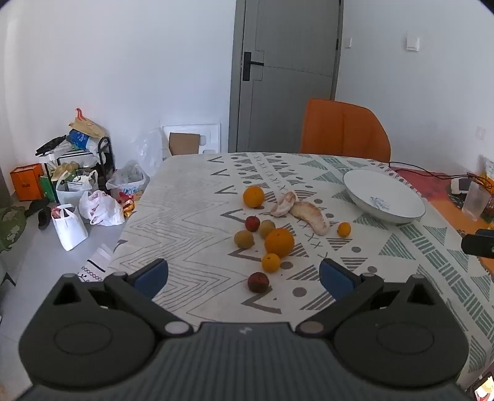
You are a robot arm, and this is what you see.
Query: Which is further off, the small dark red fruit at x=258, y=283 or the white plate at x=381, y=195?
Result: white plate
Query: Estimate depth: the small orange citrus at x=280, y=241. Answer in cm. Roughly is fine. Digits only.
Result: 30
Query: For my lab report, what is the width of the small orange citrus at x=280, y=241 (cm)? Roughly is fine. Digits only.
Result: 4
